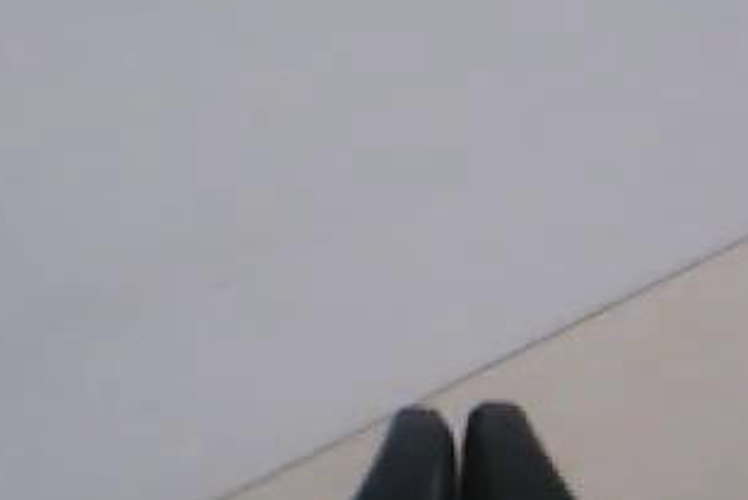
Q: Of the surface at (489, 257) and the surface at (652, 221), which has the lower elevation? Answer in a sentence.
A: It's the surface at (652, 221).
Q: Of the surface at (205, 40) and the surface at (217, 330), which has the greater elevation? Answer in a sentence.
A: The surface at (205, 40) is higher.
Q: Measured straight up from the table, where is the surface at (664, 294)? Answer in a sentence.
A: It's 0.0 cm up.
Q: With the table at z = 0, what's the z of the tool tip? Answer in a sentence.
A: The tips are 35.8 cm up.
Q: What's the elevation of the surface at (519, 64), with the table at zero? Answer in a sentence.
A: Its height is 17.1 cm.
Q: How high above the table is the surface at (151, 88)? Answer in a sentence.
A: Its height is 22.7 cm.
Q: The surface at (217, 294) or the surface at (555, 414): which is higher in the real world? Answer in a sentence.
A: It's the surface at (217, 294).
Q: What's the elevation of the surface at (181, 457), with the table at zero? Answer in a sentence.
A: Its height is 3.9 cm.
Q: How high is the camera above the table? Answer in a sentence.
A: It's 46.5 cm up.
